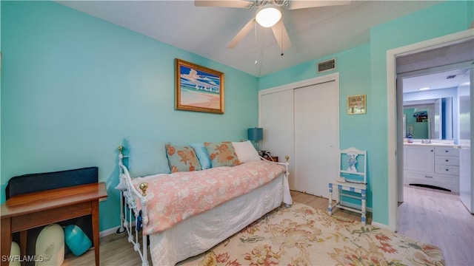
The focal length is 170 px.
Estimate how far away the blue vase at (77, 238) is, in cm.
161.8
